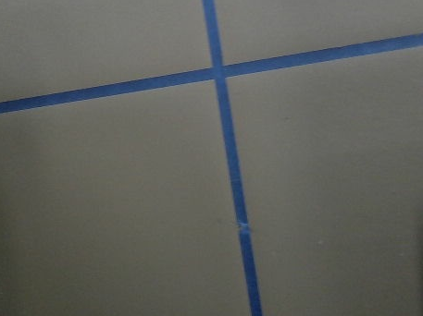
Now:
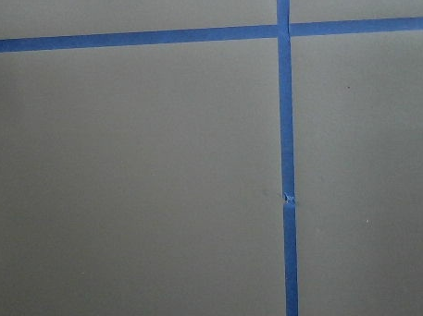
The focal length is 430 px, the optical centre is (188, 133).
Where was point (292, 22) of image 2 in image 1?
[225, 64]
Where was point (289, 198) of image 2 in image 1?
[243, 225]
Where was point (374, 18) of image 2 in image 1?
[302, 52]
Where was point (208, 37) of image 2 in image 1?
[153, 85]
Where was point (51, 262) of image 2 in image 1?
[40, 296]
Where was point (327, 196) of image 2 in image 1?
[278, 220]
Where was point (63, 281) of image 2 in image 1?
[51, 312]
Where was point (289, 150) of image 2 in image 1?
[237, 180]
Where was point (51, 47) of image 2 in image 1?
[21, 109]
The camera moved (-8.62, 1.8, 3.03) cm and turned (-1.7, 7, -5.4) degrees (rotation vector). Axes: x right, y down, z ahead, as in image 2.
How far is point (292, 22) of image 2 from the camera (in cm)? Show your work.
In image 1: (225, 64)
Lens distortion: small
Corrected for the turn = (225, 64) rotated by (1.7, -7, 5.4) degrees = (179, 52)
Disparity in x = 179 − 292 = -113 px
Pixels from centre = 179 − 188 = -9 px
Depth = (focal length × move right − pixels from centre × move ahead) ÷ disparity = (430 × (-8.62) − (-9) × 3.03) ÷ (-113) = (-3706.6 − (-27.27)) ÷ (-113) = -3679.33 ÷ (-113) = 32.6 cm
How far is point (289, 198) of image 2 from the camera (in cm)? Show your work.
In image 1: (243, 225)
Lens distortion: small
Corrected for the turn = (243, 225) rotated by (1.7, -7, 5.4) degrees = (182, 213)
Disparity in x = 182 − 289 = -107 px
Pixels from centre = 182 − 188 = -6 px
Depth = (focal length × move right − pixels from centre × move ahead) ÷ disparity = (430 × (-8.62) − (-6) × 3.03) ÷ (-107) = (-3706.6 − (-18.18)) ÷ (-107) = -3688.42 ÷ (-107) = 34.5 cm
